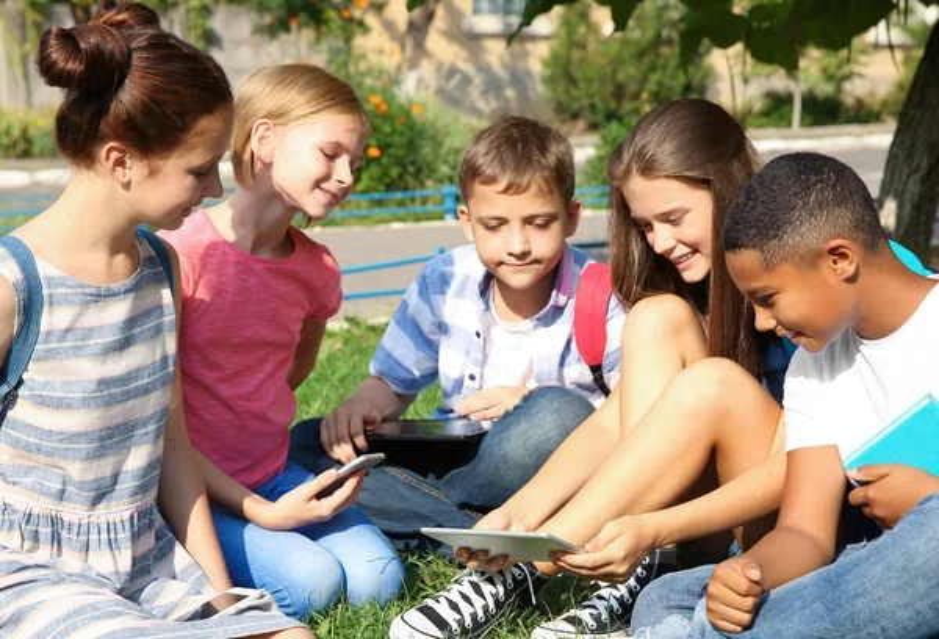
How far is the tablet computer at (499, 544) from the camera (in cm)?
265.0
